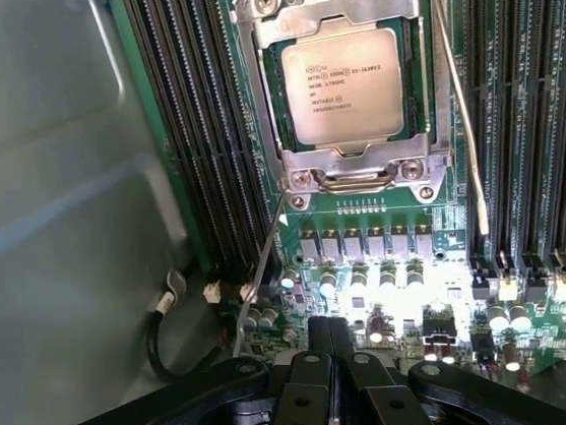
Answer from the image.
the cpu at <346, 82> depth (from camera)	6 in
lens-to-green motherboard at <400, 234> distance	7 in
estimated depth of the point at <504, 283>	6 in
measured depth of the point at <16, 187>	5 in
